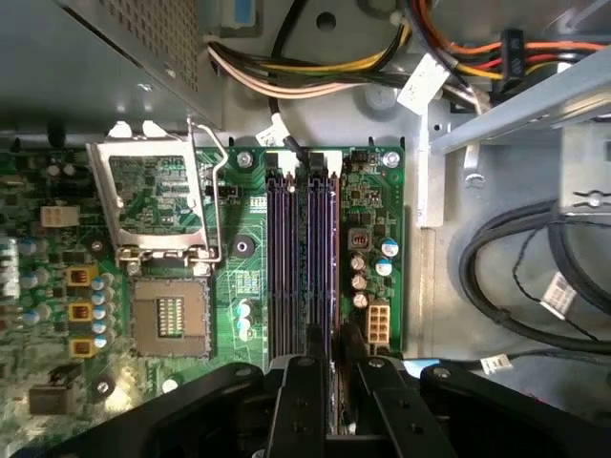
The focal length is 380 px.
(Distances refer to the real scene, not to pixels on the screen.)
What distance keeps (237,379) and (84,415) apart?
0.150m

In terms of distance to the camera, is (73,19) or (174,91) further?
(174,91)

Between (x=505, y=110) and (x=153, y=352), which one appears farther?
(x=153, y=352)

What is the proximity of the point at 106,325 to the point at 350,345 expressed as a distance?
0.129m

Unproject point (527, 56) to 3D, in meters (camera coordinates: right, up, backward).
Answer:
(0.095, 0.076, -0.160)

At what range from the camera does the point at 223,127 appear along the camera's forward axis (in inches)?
7.69

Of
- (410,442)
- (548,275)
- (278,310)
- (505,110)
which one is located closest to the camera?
(410,442)

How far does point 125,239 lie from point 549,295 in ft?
0.722

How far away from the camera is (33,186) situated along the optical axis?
0.189 m

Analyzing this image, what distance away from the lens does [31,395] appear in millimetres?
197

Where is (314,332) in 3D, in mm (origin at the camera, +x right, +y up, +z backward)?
(4, -43, -163)

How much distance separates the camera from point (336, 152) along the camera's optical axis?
6.81 inches

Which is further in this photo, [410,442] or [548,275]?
[548,275]

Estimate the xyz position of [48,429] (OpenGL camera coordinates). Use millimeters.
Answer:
(-138, -105, -200)

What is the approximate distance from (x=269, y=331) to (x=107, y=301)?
85 mm

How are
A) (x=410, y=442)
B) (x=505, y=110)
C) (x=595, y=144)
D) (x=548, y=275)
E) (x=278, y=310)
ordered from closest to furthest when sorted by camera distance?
(x=410, y=442), (x=505, y=110), (x=595, y=144), (x=278, y=310), (x=548, y=275)

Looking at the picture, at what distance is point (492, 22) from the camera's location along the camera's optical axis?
0.500 ft

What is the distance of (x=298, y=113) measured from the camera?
194 millimetres

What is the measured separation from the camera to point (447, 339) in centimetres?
20.7

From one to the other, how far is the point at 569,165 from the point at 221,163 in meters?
0.140

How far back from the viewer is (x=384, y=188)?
0.187 meters

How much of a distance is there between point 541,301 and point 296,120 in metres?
0.158

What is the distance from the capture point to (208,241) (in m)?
0.181
